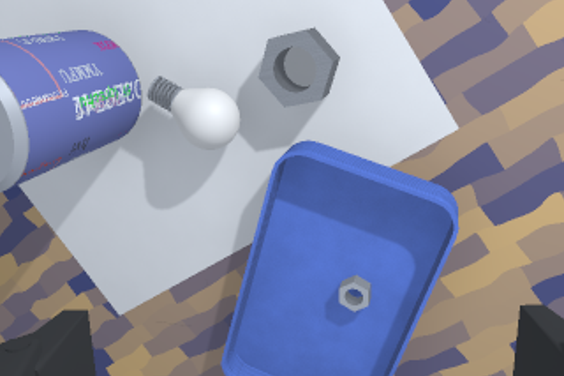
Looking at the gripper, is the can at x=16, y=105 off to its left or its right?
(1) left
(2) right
(1)
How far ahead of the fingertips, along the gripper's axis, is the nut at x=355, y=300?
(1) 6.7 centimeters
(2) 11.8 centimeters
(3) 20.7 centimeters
(3)
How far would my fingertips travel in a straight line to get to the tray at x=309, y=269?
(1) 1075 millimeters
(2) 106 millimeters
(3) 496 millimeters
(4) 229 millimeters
(4)
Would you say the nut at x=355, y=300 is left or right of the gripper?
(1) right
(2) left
(1)
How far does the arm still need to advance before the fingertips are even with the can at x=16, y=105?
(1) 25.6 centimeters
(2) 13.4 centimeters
(2)
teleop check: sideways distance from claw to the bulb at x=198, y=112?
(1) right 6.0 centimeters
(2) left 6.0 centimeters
(2)
